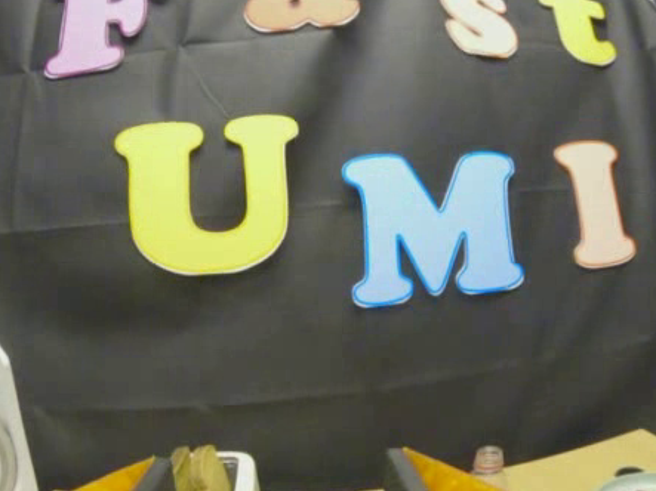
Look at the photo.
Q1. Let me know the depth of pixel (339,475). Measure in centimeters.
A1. Approximately 90.5 cm.

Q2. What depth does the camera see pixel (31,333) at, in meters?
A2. Somewhere near 0.816 m.

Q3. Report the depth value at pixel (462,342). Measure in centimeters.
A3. About 94.1 cm.

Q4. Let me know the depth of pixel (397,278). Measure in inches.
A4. Close to 36.8 in.

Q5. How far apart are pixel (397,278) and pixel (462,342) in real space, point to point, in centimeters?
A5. The distance is about 20.9 cm.

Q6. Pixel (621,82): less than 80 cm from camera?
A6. no

